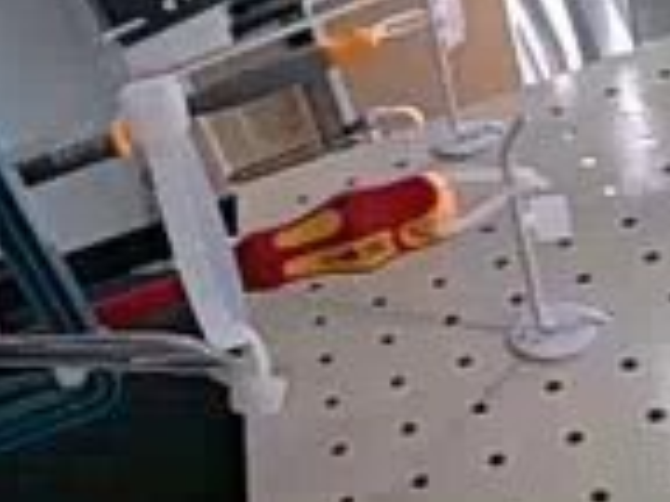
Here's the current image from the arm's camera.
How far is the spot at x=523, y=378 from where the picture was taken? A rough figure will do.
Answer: It's roughly 40 cm from the lens.
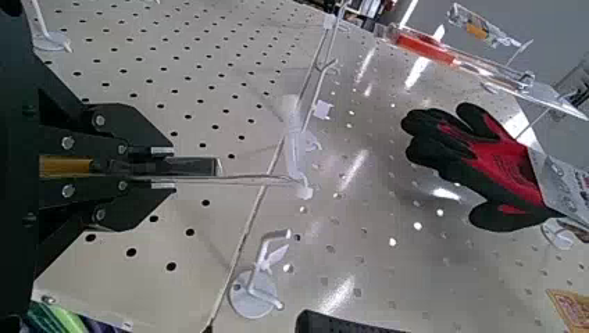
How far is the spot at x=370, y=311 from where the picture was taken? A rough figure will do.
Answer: It's roughly 23 cm from the lens.
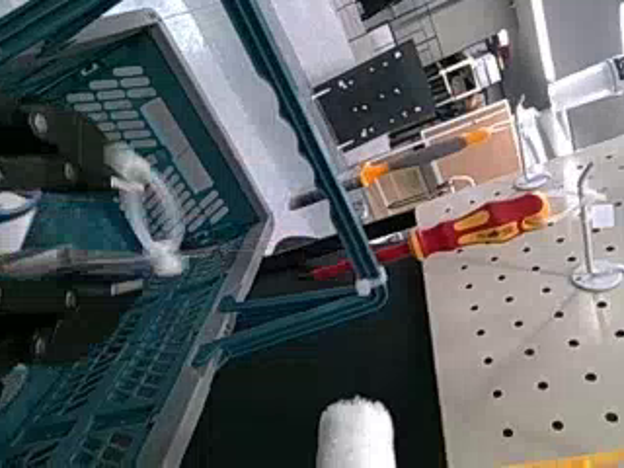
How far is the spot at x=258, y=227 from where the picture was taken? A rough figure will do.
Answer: It's roughly 39 cm from the lens.
